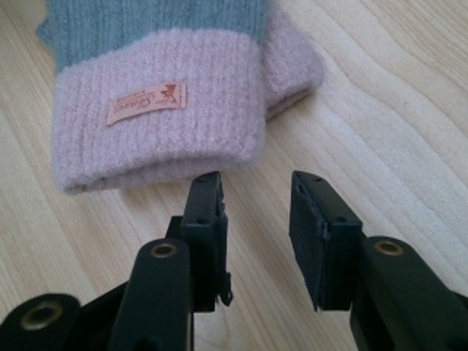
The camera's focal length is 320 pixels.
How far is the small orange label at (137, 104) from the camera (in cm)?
11.7
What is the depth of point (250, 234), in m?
0.133
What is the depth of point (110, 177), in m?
0.114
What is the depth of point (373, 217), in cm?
13.0
